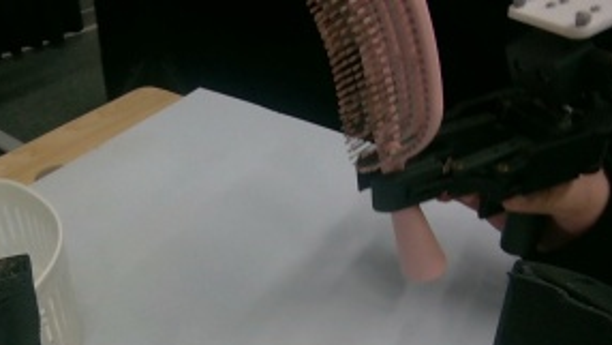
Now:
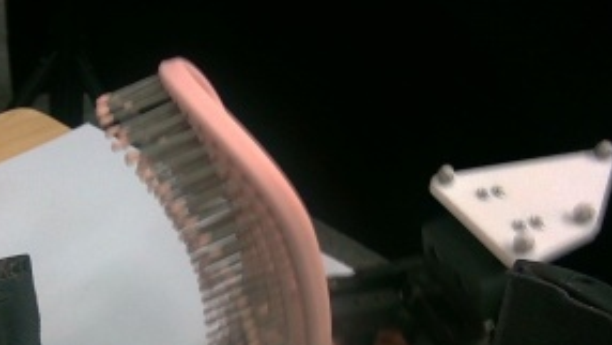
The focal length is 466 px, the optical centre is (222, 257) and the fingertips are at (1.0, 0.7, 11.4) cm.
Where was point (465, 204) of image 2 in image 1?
[537, 13]
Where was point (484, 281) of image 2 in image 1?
[558, 62]
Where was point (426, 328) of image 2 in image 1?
[518, 129]
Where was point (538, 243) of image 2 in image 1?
[596, 17]
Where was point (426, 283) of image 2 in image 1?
[519, 92]
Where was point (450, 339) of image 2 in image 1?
[539, 126]
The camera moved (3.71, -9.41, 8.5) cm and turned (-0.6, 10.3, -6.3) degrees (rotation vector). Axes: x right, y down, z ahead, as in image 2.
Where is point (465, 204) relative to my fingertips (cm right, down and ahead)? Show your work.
Match in image 1: (537, 13)
Lens distortion: small
With the camera's turn undone = (537, 13) rotated by (0.6, -10.3, 6.3) degrees = (450, 60)
Disparity in y = 60 − 204 = -144 px
Pixels from centre = 60 − 257 = -197 px
Depth = (focal length × move down − pixels from centre × move ahead) ÷ disparity = (466 × (-9.41) − (-197) × 8.5) ÷ (-144) = (-4385.06 − (-1674.5)) ÷ (-144) = -2710.56 ÷ (-144) = 18.8 cm
Right of the camera = (x − centre x) × depth ÷ focal length = (465 − 222) × 18.8 ÷ 466 = 9.8 cm
Down from the camera = (y − centre y) × depth ÷ focal length = (204 − 257) × 18.8 ÷ 466 = -2.1 cm
Offset = (right, down, depth) − fingertips = (9.8, -2.1, 18.8) − (1.0, 0.7, 11.4) = (8.8, -2.8, 7.4) cm
If I closed now, would that point be between the fingertips? no
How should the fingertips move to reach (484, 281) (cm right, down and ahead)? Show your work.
Match in image 1: (558, 62)
Lens distortion: small
With the camera's turn undone = (558, 62) rotated by (0.6, -10.3, 6.3) degrees = (462, 107)
Disparity in y = 107 − 281 = -174 px
Pixels from centre = 107 − 257 = -150 px
Depth = (focal length × move down − pixels from centre × move ahead) ÷ disparity = (466 × (-9.41) − (-150) × 8.5) ÷ (-174) = (-4385.06 − (-1275)) ÷ (-174) = -3110.06 ÷ (-174) = 17.9 cm
Right of the camera = (x − centre x) × depth ÷ focal length = (484 − 222) × 17.9 ÷ 466 = 10.1 cm
Down from the camera = (y − centre y) × depth ÷ focal length = (281 − 257) × 17.9 ÷ 466 = 0.9 cm
Offset = (right, down, depth) − fingertips = (10.1, 0.9, 17.9) − (1.0, 0.7, 11.4) = (9.1, 0.2, 6.5) cm
If I closed now, would that point be between the fingertips? no
